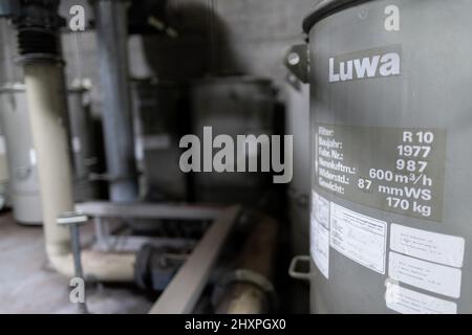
the white information label @ (425, 274) depth (from camera) = 70.0 cm
nearer of the pipe flange @ (250, 280) and the metal bracket @ (298, 62) = The metal bracket
the white information label @ (425, 274) estimated length = 12.5 cm
